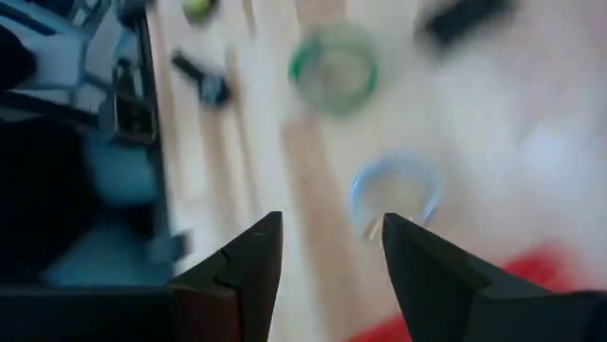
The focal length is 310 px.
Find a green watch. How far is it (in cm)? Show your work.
Location: (333, 66)
Edges: (314, 108), (358, 27)
Apparent span = sqrt((358 - 314)**2 + (108 - 27)**2) = 92 px
True span ~ 7.9 cm
Distance from the camera = focal length * true span / apparent span = 310 * 7.9 / 92 = 26.6 cm
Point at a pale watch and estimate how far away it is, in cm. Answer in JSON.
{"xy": [212, 90], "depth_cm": 30.0}
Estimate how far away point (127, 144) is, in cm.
32.4
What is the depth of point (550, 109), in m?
0.203
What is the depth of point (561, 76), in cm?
20.3
